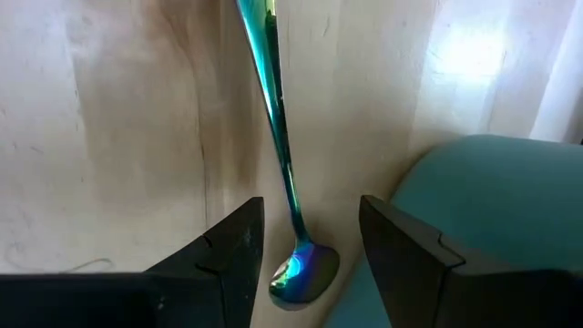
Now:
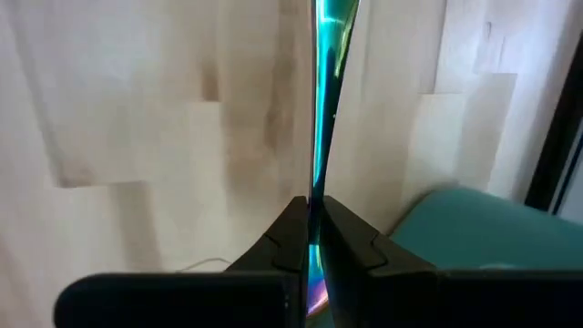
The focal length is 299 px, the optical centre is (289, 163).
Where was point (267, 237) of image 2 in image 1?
on the gripper
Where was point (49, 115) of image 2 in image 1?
out of view
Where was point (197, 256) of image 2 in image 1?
[26, 246]
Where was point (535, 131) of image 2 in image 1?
out of view
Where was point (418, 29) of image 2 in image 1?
out of view
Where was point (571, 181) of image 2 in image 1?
out of view
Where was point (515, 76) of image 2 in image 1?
out of view
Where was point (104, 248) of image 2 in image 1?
out of view
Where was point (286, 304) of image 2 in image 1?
on the gripper
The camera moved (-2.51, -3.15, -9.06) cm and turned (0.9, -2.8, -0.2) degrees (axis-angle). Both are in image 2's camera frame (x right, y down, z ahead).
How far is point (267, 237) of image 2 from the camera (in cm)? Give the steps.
In image 1: it moves with the camera, so can't triangulate
Depth by eye ≈ 7.5 cm
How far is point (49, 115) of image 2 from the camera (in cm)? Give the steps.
In image 1: out of view, so can't triangulate
Depth by eye ≈ 14.6 cm
